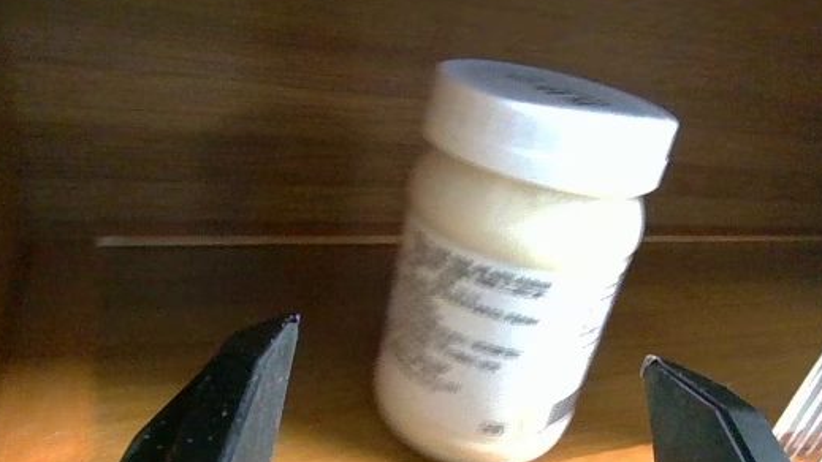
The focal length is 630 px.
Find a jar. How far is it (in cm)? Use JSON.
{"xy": [542, 162], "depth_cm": 12.4}
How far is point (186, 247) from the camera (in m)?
0.233
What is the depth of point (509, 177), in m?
0.128
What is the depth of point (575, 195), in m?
0.129
